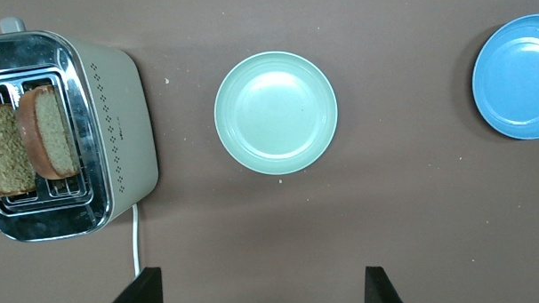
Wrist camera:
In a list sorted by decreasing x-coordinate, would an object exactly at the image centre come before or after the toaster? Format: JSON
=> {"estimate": "before"}
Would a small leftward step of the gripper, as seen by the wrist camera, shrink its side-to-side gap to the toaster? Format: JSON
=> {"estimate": "yes"}
